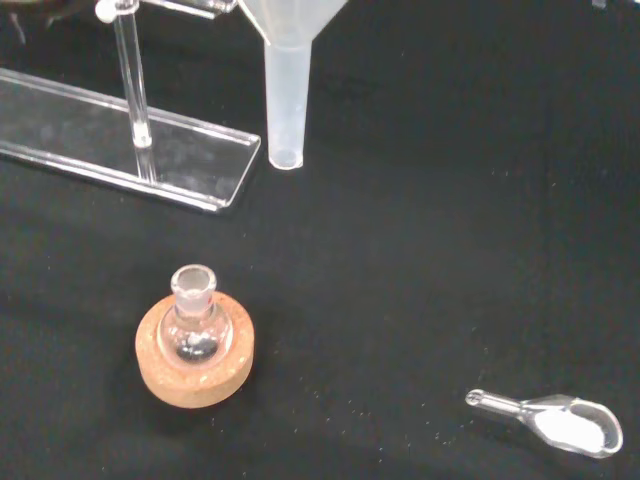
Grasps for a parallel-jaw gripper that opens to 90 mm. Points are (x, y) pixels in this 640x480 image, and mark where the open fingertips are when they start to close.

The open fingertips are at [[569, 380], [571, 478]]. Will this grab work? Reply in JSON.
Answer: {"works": true}

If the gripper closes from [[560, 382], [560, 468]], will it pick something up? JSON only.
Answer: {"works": true}

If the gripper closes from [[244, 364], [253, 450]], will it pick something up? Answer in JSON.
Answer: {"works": false, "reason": "finger_hits_object"}

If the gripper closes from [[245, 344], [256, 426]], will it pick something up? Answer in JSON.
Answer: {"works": false, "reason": "slips"}

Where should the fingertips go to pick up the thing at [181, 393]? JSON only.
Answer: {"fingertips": [[149, 301], [235, 290]]}

